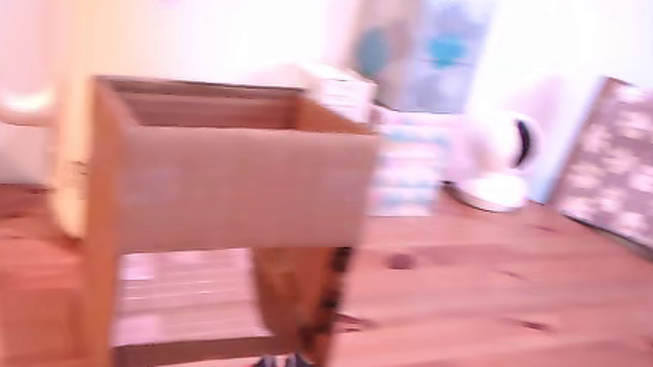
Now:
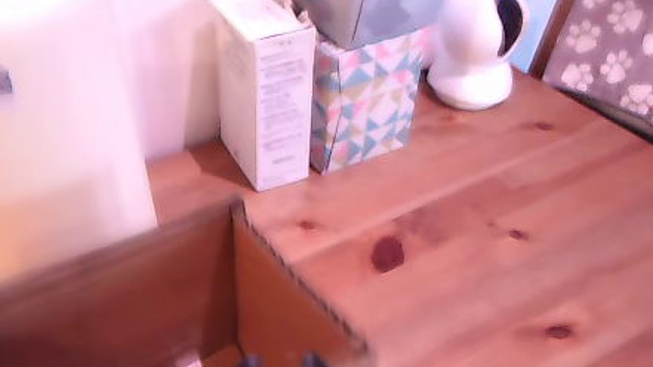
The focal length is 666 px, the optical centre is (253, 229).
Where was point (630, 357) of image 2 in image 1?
[591, 349]
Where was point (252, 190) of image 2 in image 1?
hidden
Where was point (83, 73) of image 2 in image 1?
[220, 12]
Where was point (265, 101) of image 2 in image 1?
hidden
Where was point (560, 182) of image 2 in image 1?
[553, 259]
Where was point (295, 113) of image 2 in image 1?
hidden
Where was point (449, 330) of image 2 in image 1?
[441, 306]
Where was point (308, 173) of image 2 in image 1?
hidden
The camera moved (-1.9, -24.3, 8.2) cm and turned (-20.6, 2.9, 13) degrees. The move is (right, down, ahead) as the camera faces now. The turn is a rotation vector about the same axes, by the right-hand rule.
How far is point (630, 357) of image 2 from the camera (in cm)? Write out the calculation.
Same point in image 1: (591, 349)
Lens distortion: small
Without the rotation = (591, 349) rotated by (20.6, -2.9, -13) degrees = (547, 33)
Disparity in y = 33 - 357 = -324 px
Pixels from centre = 33 - 229 = -196 px
Depth = (focal length * move down - pixels from centre * move ahead) / disparity = (666 * (-24.3) - (-196) * 8.2) / (-324) = (-16183.8 - (-1607.2)) / (-324) = -14576.6 / (-324) = 45.0 cm
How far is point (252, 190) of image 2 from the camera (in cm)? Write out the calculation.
Same point in image 1: hidden, so can't triangulate
Estimated depth ~ 59.5 cm
